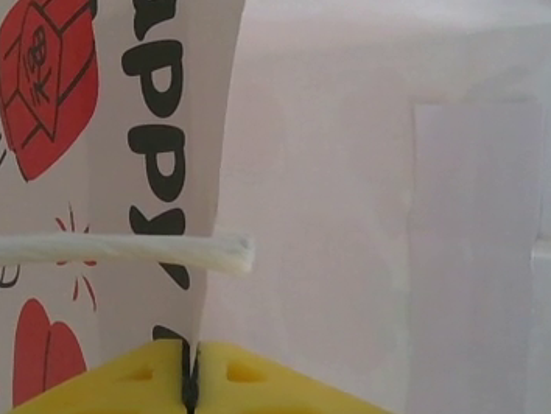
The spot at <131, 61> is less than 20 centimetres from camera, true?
Yep
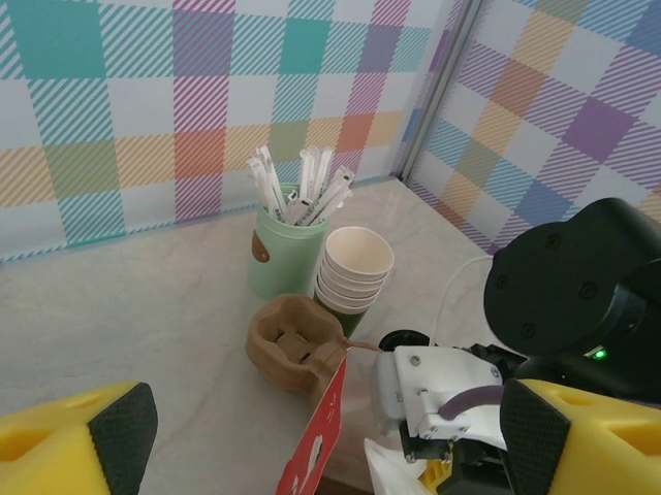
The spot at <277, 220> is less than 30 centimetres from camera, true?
Nope
